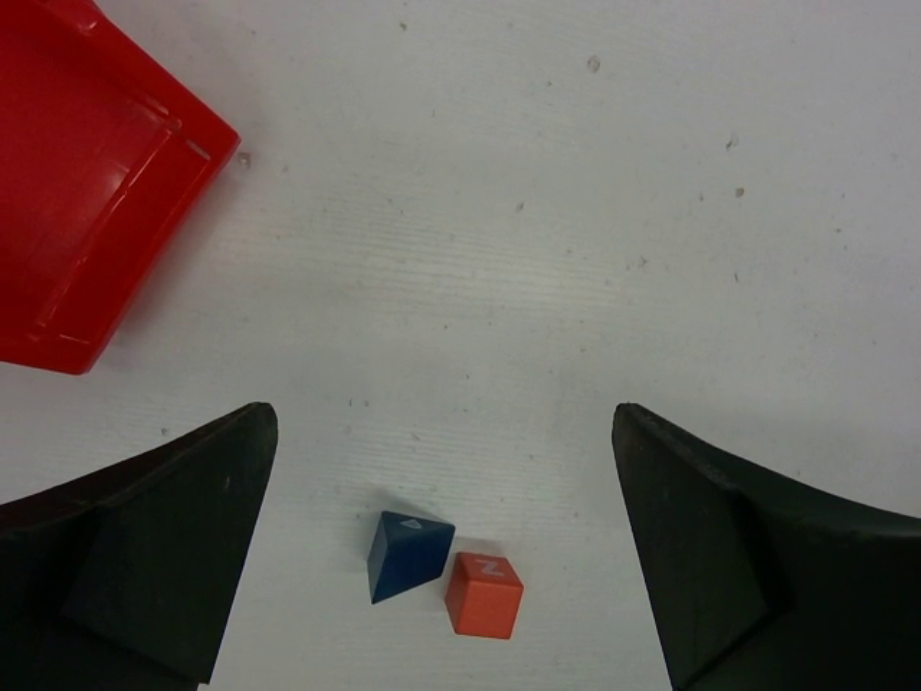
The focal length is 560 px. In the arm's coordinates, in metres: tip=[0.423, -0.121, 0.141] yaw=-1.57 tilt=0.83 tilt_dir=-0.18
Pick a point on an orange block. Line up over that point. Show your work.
Orange block: pixel (484, 593)
Going straight down, the gripper lands at: (398, 389)
Offset right in the image ≈ 0.040 m
Offset up in the image ≈ -0.099 m
Image right, in the arm's axes = (cos(yaw), sin(yaw)) = (cos(-1.57), sin(-1.57)) = (0.001, -1.000)
Image up, in the arm's axes = (-sin(yaw), cos(yaw)) = (1.000, 0.001)
Move = offset right · image right + offset up · image up = 0.040 · (0.001, -1.000) + (-0.099) · (1.000, 0.001) = (-0.099, -0.040) m
Target = tip + move = (0.423, -0.121) + (-0.099, -0.040) = (0.324, -0.161) m
Distance to move = √((-0.099)² + (-0.040)²) = 0.107 m
Lined up to begin with (within 0.02 m)? 0.107 ≥ 0.02, so no
